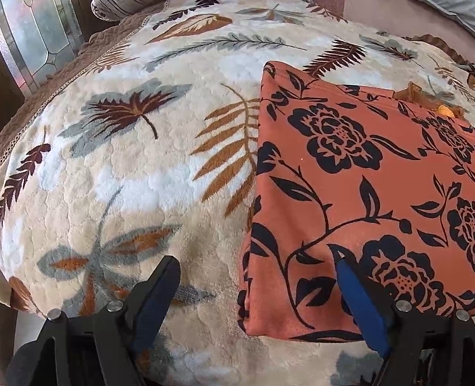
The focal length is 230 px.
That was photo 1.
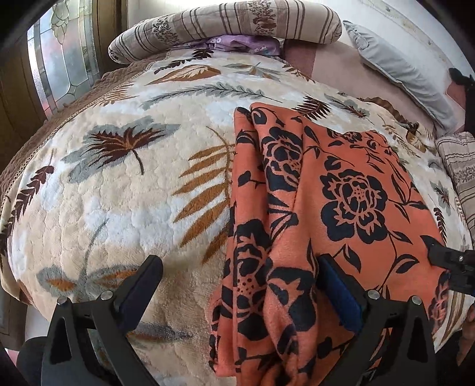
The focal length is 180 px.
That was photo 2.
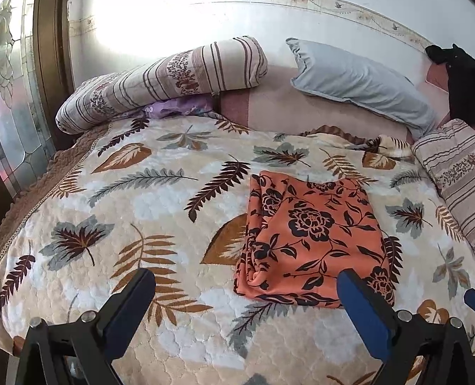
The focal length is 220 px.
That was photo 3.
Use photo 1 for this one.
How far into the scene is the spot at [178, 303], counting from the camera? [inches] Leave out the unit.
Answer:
5.2
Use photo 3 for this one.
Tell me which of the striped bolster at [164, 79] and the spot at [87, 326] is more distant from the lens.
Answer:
striped bolster at [164, 79]
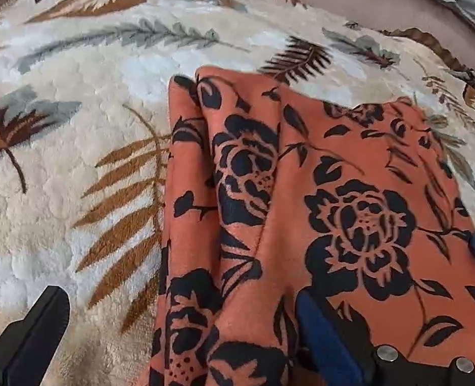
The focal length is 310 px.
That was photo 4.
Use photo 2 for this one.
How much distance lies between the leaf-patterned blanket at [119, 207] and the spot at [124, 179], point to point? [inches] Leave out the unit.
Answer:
1.4
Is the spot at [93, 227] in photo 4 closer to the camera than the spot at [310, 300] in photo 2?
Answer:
no
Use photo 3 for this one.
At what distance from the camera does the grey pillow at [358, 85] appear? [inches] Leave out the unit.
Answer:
21.1
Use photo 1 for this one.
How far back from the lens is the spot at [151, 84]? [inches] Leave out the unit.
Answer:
10.2
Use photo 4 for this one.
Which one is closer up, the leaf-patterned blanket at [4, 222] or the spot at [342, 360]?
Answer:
spot at [342, 360]
